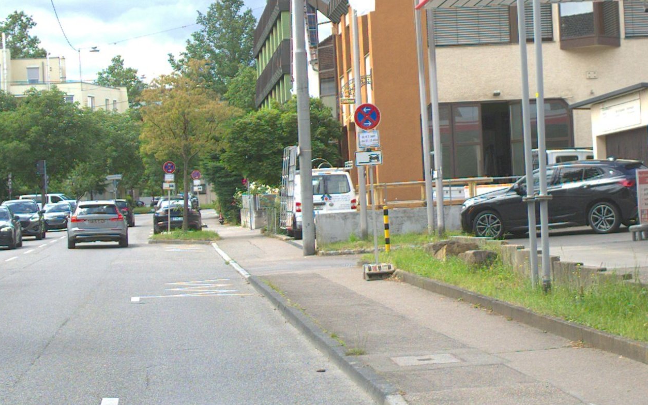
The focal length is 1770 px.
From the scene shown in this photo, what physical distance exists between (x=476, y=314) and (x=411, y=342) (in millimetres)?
2927

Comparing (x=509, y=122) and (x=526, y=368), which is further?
(x=509, y=122)

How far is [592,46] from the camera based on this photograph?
51.1 m

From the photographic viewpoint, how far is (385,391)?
13335mm

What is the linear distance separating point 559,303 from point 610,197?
19.1m

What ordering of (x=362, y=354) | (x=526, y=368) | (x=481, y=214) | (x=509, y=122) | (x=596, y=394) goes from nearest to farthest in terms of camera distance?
(x=596, y=394) → (x=526, y=368) → (x=362, y=354) → (x=481, y=214) → (x=509, y=122)

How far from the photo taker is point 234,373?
15596mm

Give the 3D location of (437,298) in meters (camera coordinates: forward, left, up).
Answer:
(22.85, -1.47, -1.22)

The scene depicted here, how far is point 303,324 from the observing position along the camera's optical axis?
21.4m

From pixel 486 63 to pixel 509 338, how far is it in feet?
115

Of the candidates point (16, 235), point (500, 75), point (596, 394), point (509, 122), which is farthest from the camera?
point (509, 122)

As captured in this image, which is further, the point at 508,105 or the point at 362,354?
the point at 508,105

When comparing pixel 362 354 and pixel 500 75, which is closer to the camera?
pixel 362 354

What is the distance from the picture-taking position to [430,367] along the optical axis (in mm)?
14567

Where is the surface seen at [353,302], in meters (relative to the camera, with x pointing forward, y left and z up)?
(23.29, -0.39, -1.31)

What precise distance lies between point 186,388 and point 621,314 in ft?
12.8

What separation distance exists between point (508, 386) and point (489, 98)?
38.6 metres

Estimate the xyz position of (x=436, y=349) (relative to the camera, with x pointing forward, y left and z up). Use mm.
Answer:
(16194, -1027, -1335)

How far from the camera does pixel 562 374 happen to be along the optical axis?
13.4 metres

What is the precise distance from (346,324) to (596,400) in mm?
7811

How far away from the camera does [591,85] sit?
169 feet

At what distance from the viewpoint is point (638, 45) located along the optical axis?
51543 mm

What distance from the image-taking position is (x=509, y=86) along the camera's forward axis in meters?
51.3
